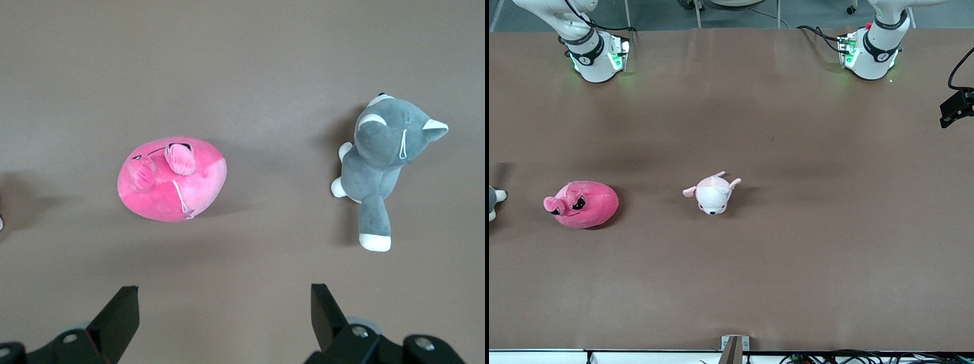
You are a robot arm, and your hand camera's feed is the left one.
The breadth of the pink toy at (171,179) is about 7in.
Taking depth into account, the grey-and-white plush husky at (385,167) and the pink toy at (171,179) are 14in apart.
